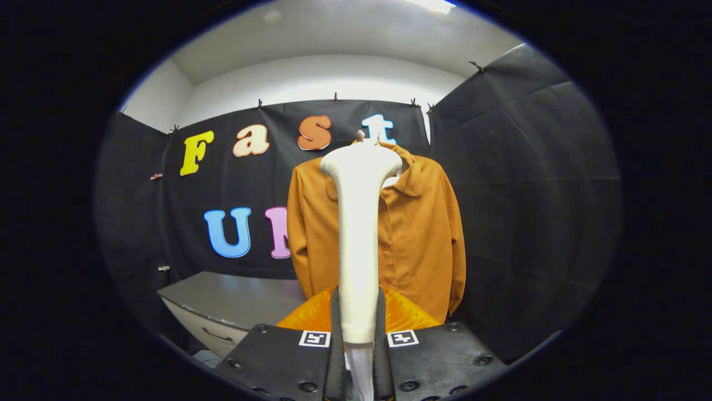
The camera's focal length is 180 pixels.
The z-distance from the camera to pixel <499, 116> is 540 mm.
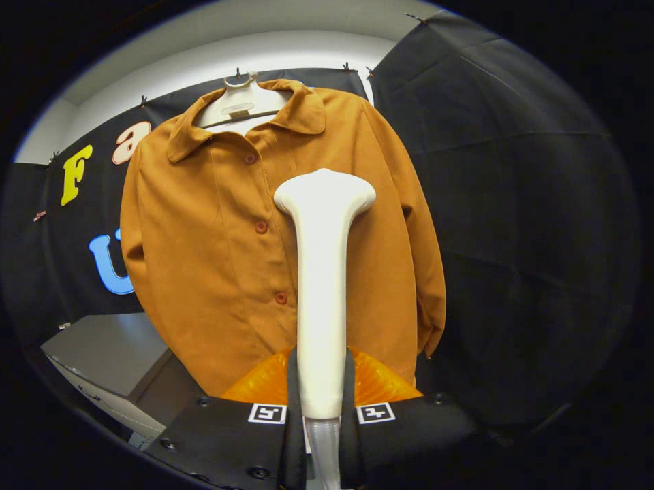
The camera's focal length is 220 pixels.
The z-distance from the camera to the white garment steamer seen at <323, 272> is 134 mm.
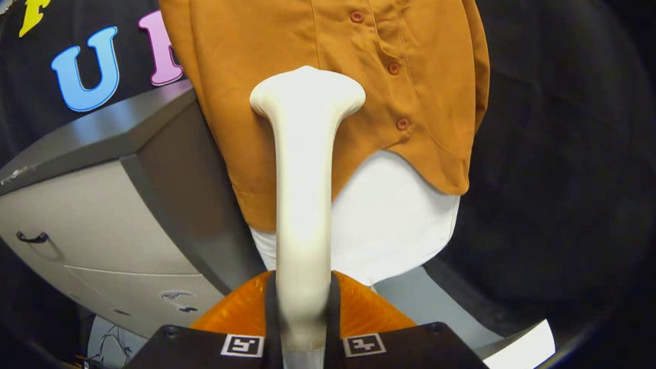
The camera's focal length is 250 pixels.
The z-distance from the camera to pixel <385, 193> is 353 mm.
